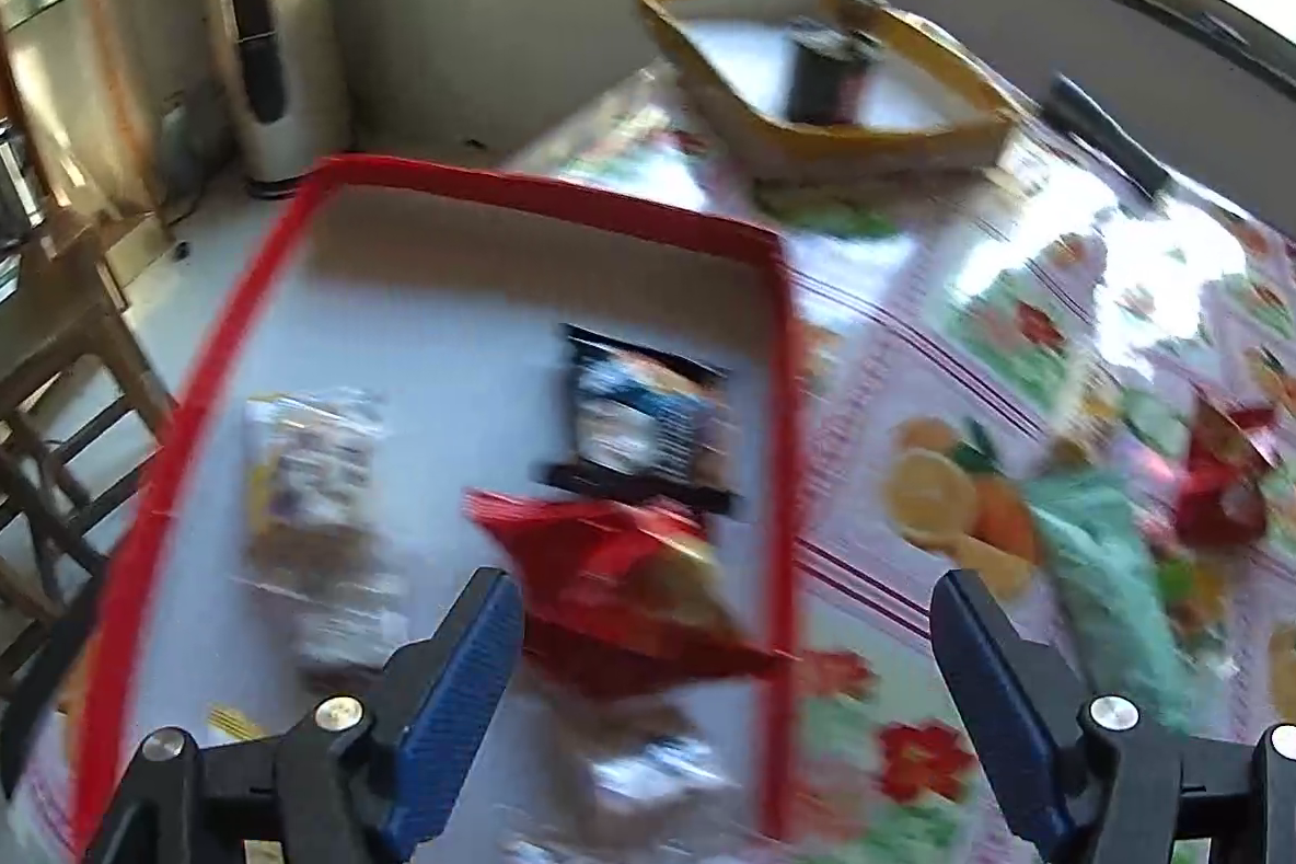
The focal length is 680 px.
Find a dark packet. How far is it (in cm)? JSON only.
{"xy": [645, 411], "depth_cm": 21.7}
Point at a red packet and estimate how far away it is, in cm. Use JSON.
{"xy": [1223, 509], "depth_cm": 27.2}
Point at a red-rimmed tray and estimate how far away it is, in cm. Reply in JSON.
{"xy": [414, 283], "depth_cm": 23.4}
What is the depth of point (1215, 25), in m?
0.904
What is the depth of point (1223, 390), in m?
0.362
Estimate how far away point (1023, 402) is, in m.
0.307
